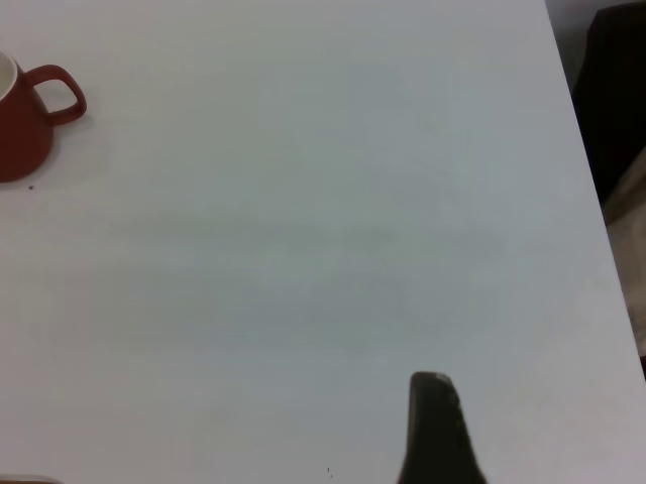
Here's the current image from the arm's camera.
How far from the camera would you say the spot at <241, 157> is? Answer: about 0.572m
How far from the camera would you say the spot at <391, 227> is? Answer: about 0.542m
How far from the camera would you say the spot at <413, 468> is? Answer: about 0.091m
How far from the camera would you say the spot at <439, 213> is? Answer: about 0.552m
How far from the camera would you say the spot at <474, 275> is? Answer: about 0.522m
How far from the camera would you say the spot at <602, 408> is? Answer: about 0.470m
